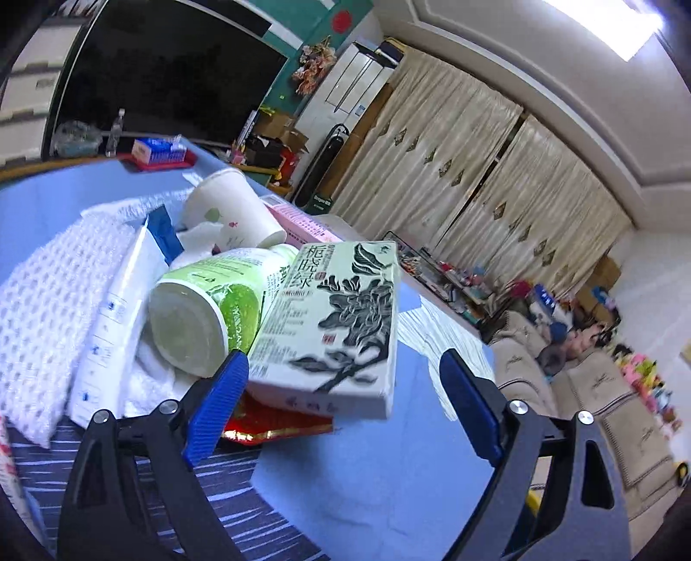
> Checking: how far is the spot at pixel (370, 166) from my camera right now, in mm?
Looks like 2592 mm.
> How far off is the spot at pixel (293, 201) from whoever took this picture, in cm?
Its depth is about 234.8 cm.
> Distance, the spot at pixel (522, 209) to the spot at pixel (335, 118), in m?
Just about 2.018 m.
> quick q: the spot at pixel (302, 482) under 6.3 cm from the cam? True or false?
False.
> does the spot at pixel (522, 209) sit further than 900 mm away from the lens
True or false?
True.
